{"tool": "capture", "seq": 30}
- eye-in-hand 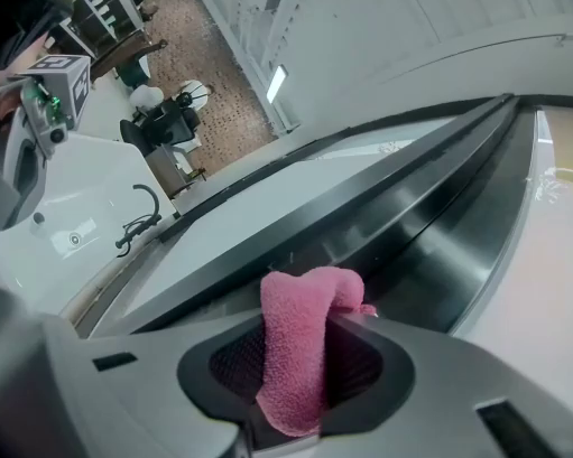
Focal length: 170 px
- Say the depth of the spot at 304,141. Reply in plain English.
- The depth at the spot at 304,141 is 2.47 m.
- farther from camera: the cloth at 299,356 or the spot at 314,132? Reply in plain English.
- Between the cloth at 299,356 and the spot at 314,132, the greater distance from the camera belongs to the spot at 314,132.
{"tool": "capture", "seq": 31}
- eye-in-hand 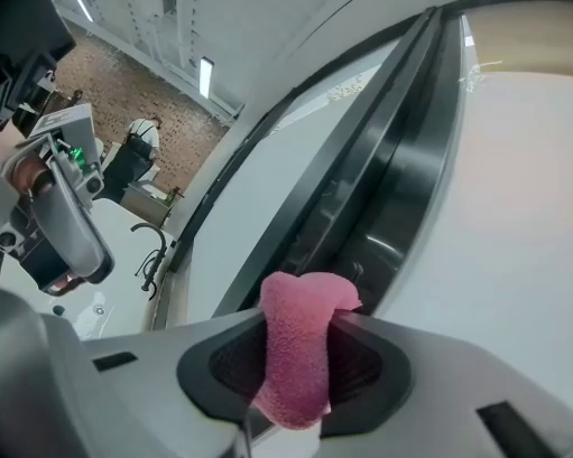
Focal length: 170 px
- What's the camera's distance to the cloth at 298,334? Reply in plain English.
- The cloth at 298,334 appears at a camera distance of 0.08 m.
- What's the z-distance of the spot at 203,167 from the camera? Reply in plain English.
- The range from the camera to the spot at 203,167 is 2.31 m.
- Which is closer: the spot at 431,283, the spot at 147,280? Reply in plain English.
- Comparing the spot at 431,283 with the spot at 147,280, the nearer to the camera is the spot at 431,283.
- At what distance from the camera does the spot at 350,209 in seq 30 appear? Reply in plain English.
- The z-distance from the camera to the spot at 350,209 in seq 30 is 0.17 m.
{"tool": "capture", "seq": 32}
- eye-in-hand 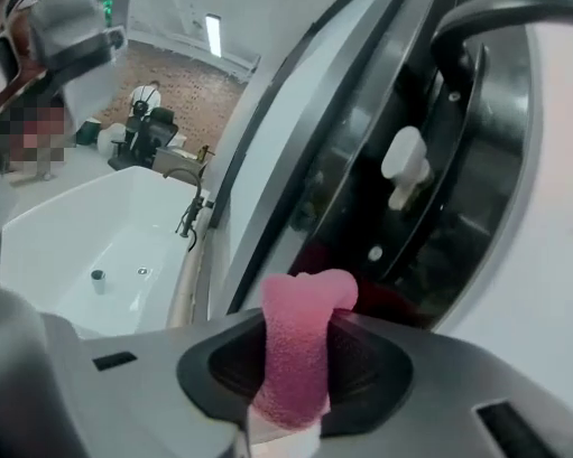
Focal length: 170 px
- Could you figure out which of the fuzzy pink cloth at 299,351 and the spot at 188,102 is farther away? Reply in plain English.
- From the camera's viewpoint, the farther of the fuzzy pink cloth at 299,351 and the spot at 188,102 is the spot at 188,102.
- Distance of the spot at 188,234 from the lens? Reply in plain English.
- The camera sees the spot at 188,234 at a depth of 0.78 m.
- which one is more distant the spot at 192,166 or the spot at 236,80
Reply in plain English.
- Between the spot at 192,166 and the spot at 236,80, the one lying at greater depth is the spot at 236,80.
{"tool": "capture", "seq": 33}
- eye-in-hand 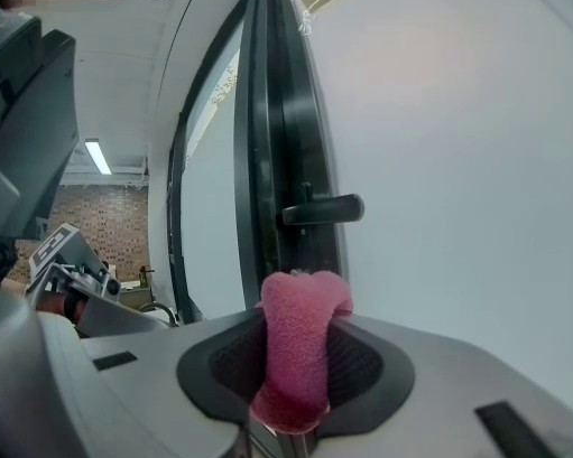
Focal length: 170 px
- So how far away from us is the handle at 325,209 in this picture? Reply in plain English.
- The range from the camera to the handle at 325,209 is 0.17 m.
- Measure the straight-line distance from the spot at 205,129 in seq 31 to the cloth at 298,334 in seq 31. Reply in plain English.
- The straight-line distance between the spot at 205,129 in seq 31 and the cloth at 298,334 in seq 31 is 4.10 m.
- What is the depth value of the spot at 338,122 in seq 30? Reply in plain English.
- From where the picture was taken, the spot at 338,122 in seq 30 is about 1.88 m away.
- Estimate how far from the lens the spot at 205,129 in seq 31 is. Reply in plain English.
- The camera sees the spot at 205,129 in seq 31 at a depth of 3.11 m.
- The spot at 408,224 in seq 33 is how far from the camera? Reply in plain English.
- The distance between the lens and the spot at 408,224 in seq 33 is 0.16 m.
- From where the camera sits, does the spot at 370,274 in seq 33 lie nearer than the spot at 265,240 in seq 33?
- yes
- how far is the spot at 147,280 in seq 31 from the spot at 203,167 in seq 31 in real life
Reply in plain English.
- A straight line from the spot at 203,167 in seq 31 to the spot at 147,280 in seq 31 would be 2.07 m long.
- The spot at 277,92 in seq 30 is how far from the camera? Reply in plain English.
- Relative to the camera, the spot at 277,92 in seq 30 sits at a depth of 2.36 m.
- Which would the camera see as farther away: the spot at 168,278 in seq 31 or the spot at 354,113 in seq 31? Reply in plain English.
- Of the spot at 168,278 in seq 31 and the spot at 354,113 in seq 31, the one farther from the camera is the spot at 168,278 in seq 31.
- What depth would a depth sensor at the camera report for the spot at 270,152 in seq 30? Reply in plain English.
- The depth of the spot at 270,152 in seq 30 is 2.45 m.
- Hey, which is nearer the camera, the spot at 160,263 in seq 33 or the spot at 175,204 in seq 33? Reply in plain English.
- Looking at the spot at 160,263 in seq 33 and the spot at 175,204 in seq 33, what sits nearer the lens is the spot at 175,204 in seq 33.
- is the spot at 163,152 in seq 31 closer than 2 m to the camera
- no
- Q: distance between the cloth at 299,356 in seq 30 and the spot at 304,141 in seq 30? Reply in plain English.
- The cloth at 299,356 in seq 30 and the spot at 304,141 in seq 30 sit about 2.81 m from each other.
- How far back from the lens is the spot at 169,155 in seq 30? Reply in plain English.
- The distance between the lens and the spot at 169,155 in seq 30 is 1.41 m.
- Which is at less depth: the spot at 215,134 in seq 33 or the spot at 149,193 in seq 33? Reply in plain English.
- Checking the spot at 215,134 in seq 33 against the spot at 149,193 in seq 33, the one with less depth is the spot at 215,134 in seq 33.
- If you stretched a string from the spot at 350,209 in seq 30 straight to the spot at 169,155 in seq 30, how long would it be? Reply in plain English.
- The estimated distance from the spot at 169,155 in seq 30 to the spot at 350,209 in seq 30 is 1.87 m.
